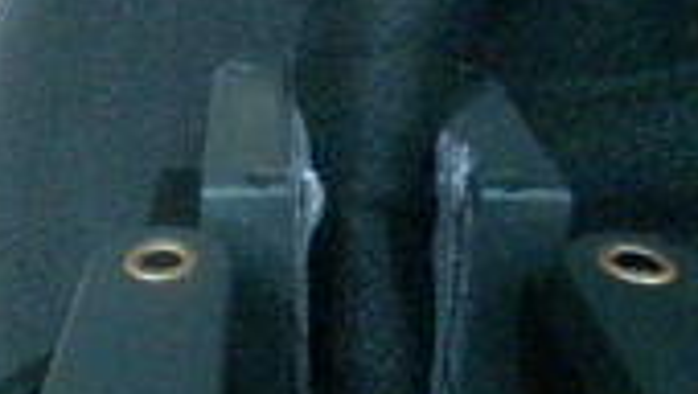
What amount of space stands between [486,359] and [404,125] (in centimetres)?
2.4

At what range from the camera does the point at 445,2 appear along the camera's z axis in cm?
9.4

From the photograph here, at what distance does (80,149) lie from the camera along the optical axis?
152mm

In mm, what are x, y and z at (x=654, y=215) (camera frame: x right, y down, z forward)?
(47, 2, 145)

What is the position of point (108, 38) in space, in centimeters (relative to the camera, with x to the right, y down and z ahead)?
(-4.4, -2.9, 15.8)

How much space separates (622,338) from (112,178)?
102 mm

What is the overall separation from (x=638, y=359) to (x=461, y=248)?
0.02m

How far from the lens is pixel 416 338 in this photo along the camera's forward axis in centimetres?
9.2

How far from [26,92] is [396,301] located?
3.70 inches

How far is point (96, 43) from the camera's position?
15.8cm

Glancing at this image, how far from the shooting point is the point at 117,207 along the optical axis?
14.8 centimetres

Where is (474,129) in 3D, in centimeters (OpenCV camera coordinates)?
(1.2, -0.7, 9.1)

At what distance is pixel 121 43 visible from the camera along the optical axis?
15.8cm

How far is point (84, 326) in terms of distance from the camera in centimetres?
6.8

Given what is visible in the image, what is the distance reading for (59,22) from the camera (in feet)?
0.52

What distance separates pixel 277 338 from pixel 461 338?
1.7cm

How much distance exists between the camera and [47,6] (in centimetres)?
15.8
